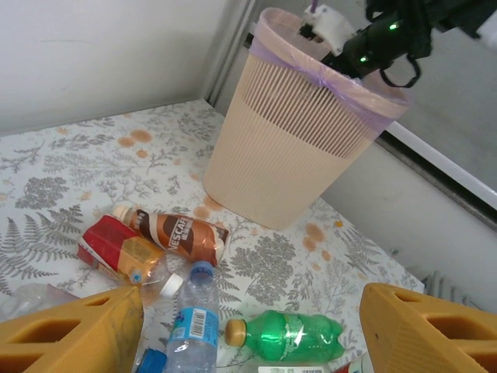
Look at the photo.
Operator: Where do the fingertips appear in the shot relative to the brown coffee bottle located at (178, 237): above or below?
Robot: below
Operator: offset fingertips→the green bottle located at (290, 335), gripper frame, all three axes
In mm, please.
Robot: right 51 millimetres, down 250 millimetres, forward 188 millimetres
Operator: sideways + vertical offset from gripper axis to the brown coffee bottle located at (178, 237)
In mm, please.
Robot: left 95 millimetres, down 167 millimetres
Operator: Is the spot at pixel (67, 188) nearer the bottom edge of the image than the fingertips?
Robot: no
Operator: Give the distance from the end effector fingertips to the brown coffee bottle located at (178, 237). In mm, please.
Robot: roughly 335 millimetres
